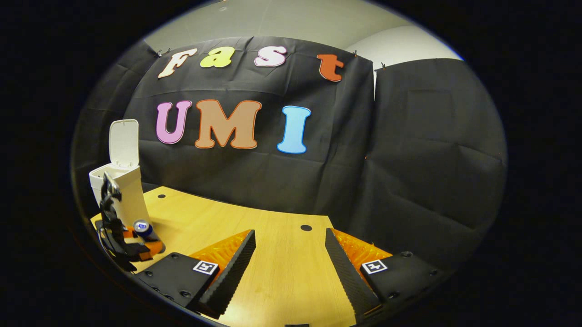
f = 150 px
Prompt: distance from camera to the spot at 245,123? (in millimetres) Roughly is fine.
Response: 707 mm.

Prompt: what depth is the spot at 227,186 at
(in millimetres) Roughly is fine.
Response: 799 mm.

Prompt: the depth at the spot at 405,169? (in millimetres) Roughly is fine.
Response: 541 mm.

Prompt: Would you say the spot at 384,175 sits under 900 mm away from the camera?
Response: Yes.

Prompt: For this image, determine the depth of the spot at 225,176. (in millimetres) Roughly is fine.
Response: 784 mm.

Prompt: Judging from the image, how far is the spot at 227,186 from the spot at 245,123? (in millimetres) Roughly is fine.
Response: 404 mm.

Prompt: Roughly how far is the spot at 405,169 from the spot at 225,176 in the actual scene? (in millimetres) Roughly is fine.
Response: 929 mm.

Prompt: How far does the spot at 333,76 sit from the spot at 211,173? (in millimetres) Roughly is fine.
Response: 955 mm.

